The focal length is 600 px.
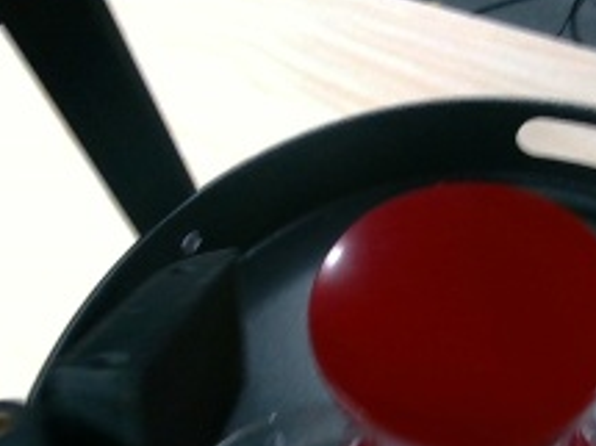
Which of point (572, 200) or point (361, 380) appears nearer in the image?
point (361, 380)

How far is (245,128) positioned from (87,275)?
104 mm

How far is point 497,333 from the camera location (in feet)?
0.246

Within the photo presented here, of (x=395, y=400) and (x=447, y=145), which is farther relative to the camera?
(x=447, y=145)

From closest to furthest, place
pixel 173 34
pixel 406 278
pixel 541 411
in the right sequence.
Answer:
pixel 541 411, pixel 406 278, pixel 173 34

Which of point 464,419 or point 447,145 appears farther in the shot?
point 447,145

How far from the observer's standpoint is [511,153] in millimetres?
239

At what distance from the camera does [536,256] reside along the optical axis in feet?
0.266

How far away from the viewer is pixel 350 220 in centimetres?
25.4

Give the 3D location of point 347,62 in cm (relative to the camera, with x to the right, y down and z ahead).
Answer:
(2.9, -8.9, 34.0)

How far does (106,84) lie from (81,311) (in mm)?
70

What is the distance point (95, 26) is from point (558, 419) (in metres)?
0.158

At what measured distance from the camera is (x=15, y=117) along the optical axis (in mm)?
367

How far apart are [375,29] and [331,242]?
0.544 feet

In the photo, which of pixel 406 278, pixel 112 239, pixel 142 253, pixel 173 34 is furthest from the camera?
pixel 173 34

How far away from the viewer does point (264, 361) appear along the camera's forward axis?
218 millimetres

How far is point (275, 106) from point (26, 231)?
0.131 m

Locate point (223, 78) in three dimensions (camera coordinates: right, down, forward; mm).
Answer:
(-40, -80, 353)

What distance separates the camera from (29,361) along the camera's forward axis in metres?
0.245

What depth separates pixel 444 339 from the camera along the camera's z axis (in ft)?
0.250

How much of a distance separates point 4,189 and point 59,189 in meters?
0.030

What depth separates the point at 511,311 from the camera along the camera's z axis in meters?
0.076

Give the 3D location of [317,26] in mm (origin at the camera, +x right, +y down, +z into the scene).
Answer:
(13, -119, 372)
